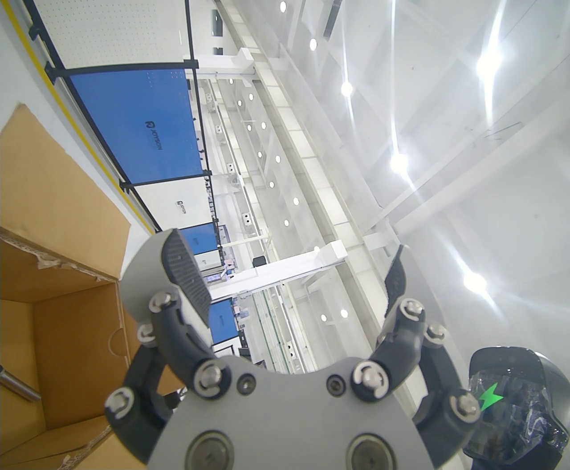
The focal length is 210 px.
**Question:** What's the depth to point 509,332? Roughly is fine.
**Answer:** 3.2m

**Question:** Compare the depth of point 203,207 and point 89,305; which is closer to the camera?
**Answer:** point 89,305

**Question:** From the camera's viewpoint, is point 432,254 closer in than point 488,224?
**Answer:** no

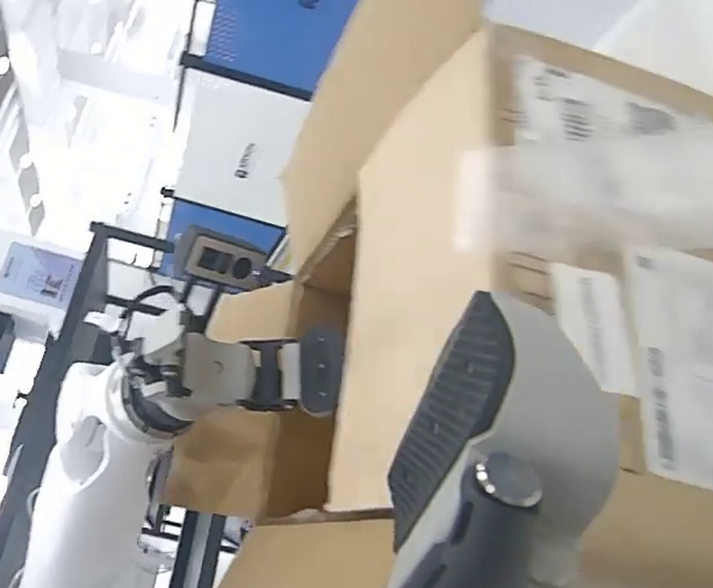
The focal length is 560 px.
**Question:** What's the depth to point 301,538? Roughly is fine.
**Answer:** 0.3m

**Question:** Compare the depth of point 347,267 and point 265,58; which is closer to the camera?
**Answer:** point 347,267

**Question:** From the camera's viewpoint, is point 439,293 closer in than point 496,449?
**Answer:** no

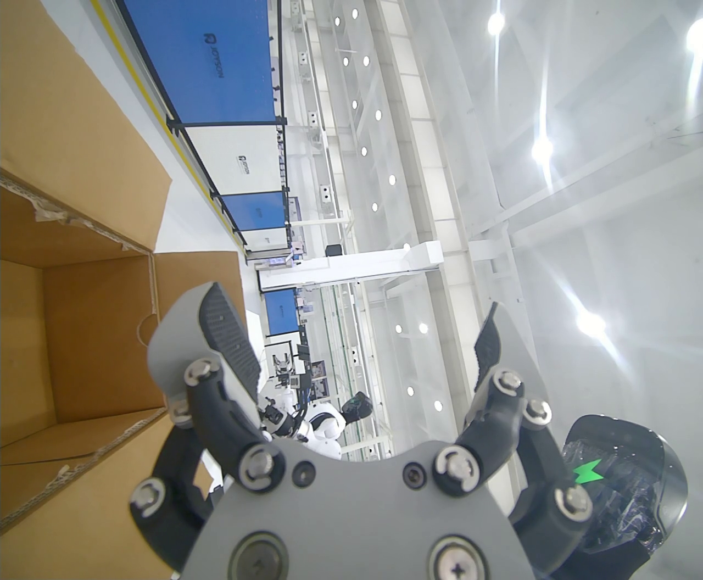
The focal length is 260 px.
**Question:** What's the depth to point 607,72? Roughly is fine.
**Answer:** 2.8m

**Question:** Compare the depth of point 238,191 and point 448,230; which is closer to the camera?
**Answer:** point 238,191

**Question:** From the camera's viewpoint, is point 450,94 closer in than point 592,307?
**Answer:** no

